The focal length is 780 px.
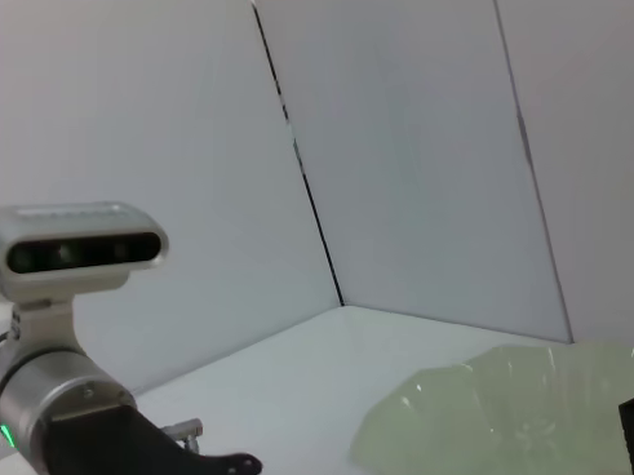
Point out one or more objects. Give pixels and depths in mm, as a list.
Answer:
- fruit plate (515, 454): 543 mm

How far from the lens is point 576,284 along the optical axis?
2.227 ft

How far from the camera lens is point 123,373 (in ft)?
3.03

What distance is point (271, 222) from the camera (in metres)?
1.00

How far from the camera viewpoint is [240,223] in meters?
0.98

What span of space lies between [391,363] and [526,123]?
0.903 feet

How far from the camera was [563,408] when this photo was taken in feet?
1.83

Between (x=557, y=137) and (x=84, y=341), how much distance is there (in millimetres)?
567

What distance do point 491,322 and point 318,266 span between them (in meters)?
0.30

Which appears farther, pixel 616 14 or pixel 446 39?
pixel 446 39

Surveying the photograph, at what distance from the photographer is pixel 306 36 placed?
89.3 cm

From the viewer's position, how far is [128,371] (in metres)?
0.93

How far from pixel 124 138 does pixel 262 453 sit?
420 millimetres

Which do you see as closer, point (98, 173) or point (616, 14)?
point (616, 14)

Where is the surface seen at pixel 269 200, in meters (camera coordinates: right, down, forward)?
(-0.061, -0.047, 0.992)

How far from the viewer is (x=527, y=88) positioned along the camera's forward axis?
0.65 metres

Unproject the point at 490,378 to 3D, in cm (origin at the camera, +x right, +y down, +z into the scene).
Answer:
(13.0, 10.6, 58.4)

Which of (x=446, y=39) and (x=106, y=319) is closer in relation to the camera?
(x=446, y=39)
